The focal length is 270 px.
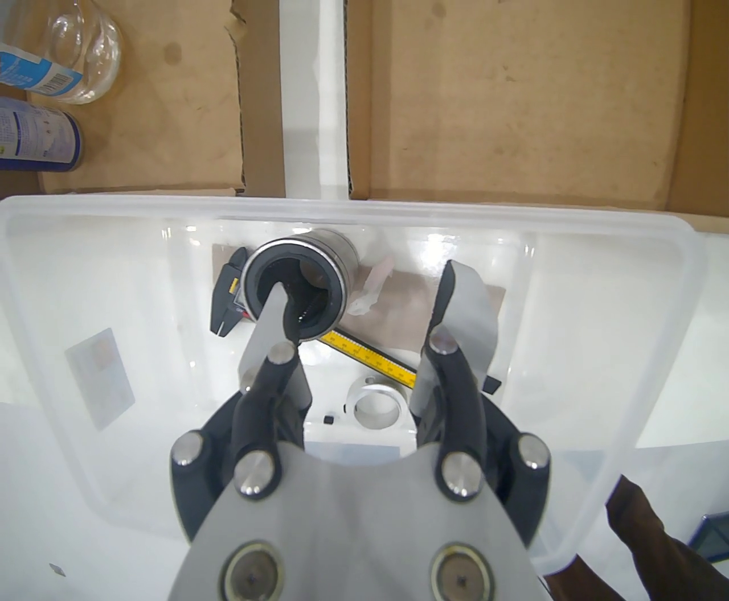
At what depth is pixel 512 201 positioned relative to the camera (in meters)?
0.173

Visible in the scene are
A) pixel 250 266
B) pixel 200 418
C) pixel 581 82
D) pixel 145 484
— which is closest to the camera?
pixel 250 266

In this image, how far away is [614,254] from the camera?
18.2 cm

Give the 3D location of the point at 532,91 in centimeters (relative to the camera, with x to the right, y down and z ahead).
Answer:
(10.2, -11.9, 15.6)

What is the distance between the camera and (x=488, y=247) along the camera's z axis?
0.186 metres

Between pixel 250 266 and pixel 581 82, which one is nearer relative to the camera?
pixel 250 266

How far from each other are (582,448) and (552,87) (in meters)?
0.291

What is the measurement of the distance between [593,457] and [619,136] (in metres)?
0.269

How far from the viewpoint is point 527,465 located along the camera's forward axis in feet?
0.209

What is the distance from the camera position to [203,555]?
0.046 metres

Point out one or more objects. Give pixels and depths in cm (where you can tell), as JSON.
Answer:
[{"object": "clear bin", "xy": [342, 207]}, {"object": "caliper", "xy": [370, 355], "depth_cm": 20.6}, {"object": "bearing", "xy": [319, 267], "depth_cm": 12.2}]

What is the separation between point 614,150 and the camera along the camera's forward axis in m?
0.161

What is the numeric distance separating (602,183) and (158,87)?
296 mm

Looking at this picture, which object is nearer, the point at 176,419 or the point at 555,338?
the point at 555,338

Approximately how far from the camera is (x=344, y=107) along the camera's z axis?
0.546 feet

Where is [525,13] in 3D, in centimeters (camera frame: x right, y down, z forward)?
(9.4, -16.1, 14.3)

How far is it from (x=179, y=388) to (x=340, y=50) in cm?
29.1

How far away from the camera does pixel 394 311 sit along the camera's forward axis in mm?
202
